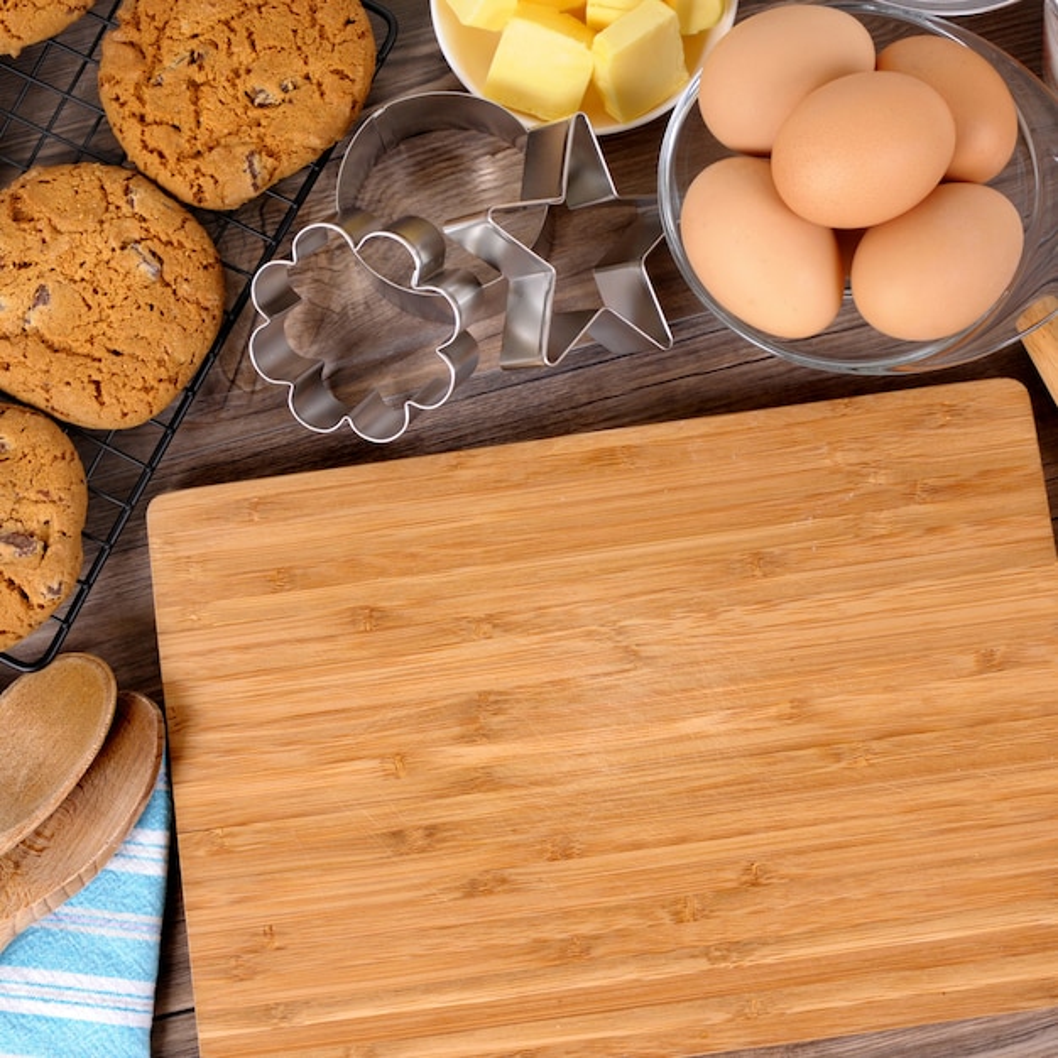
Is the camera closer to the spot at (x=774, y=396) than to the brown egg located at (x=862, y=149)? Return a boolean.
False
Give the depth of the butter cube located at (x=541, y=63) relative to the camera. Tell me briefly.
The distance between the lens and the butter cube located at (x=541, y=63) is 62.5 cm.
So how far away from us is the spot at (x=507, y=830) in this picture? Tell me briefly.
From where the picture was taken, the spot at (x=507, y=830) is about 65.2 cm away.
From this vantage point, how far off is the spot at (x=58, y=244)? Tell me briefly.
In this image, the depth of the spot at (x=58, y=244) is roughly 63.1 cm.
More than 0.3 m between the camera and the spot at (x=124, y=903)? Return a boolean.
True
